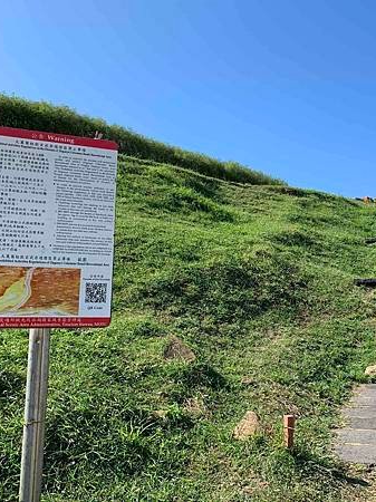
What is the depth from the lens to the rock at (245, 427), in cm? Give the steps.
Opposite edges: (256, 413), (235, 438)
Actual size across the line of sight ≈ 25.9 cm
Size in pixels = √((256 − 235)² + (438 − 413)²) = 33 px
Focal length ≈ 490 px
Depth = focal length × actual size ÷ size in pixels = 490 × 25.9 ÷ 33 = 384.6 cm
